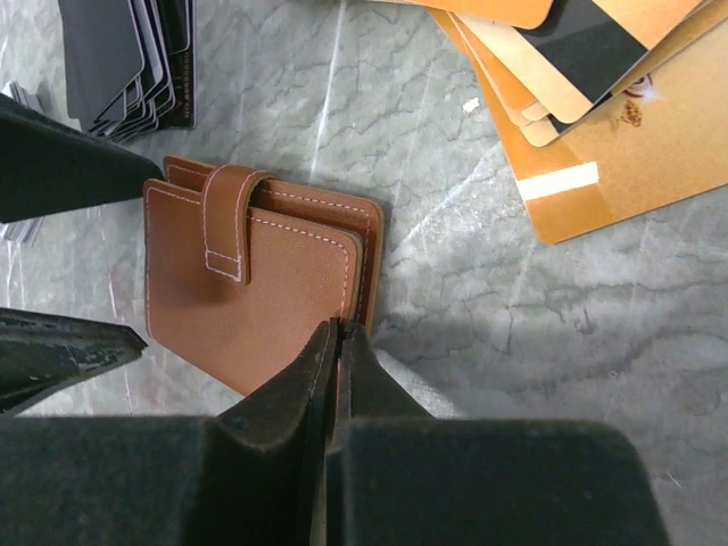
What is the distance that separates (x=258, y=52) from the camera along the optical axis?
0.168 m

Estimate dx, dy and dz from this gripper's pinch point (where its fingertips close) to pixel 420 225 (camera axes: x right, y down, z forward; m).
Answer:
(0.022, -0.031, -0.011)

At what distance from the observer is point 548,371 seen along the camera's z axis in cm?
12.2

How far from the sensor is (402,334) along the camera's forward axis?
0.148 m

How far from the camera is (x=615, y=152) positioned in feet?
0.341

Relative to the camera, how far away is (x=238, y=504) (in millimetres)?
42

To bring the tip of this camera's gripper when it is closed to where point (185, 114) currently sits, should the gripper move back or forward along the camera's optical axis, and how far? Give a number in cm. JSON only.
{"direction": "forward", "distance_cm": 4.7}

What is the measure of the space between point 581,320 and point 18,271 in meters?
0.371

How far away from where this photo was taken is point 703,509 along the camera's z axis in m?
0.105

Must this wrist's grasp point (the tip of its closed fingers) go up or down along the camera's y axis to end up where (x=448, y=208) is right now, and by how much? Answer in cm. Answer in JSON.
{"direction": "up", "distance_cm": 3.5}

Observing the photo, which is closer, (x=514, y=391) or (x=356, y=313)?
(x=514, y=391)

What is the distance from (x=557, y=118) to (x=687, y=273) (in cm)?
4.2

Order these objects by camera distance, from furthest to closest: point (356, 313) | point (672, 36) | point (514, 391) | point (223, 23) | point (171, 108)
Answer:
point (171, 108) → point (223, 23) → point (356, 313) → point (514, 391) → point (672, 36)

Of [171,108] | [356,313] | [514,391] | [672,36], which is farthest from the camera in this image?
[171,108]

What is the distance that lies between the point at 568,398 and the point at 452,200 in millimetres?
58

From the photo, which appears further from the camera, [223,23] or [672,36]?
[223,23]

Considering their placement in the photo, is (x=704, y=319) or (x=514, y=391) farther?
(x=514, y=391)

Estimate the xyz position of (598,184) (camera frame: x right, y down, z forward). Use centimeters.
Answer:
(5.1, -1.9, 10.7)

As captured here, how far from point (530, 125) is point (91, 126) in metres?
0.193

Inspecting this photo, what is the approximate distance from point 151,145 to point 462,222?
15.4 cm

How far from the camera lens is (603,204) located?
107 mm

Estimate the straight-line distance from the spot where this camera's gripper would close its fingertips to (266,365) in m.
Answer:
0.036

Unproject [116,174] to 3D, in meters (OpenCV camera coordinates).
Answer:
(-0.103, -0.041, 0.204)

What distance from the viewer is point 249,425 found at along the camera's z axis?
73 millimetres

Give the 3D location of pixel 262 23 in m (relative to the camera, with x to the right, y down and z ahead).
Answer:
(-0.034, -0.085, 0.166)

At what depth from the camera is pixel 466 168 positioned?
0.420ft

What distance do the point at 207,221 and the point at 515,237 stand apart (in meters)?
0.100
